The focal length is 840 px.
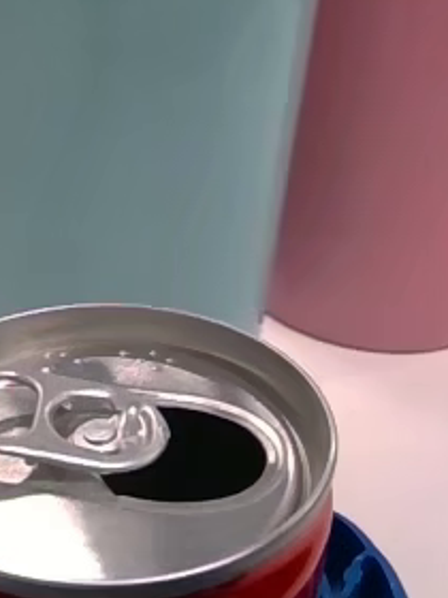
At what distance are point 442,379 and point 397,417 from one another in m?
0.04

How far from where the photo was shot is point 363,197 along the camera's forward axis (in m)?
0.39

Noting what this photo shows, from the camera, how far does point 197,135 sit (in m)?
0.25

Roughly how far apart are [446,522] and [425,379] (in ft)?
0.30

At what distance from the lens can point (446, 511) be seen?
1.156 ft

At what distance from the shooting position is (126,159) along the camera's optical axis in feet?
0.80

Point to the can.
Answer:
[107,581]

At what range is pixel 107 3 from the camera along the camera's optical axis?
21.6 centimetres

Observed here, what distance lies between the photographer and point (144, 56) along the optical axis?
0.748 feet

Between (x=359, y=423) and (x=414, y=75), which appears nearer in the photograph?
(x=414, y=75)

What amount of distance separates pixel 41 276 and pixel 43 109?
0.06 meters

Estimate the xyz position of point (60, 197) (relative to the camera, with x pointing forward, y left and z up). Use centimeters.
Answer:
(24.9, 4.9, 3.1)

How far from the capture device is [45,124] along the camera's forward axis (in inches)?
9.24

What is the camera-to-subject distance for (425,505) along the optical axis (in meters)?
0.35

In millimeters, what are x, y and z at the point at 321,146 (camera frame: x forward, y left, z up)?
(387, -43, 70)

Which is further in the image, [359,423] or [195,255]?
[359,423]

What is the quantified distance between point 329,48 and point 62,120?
16.6 cm
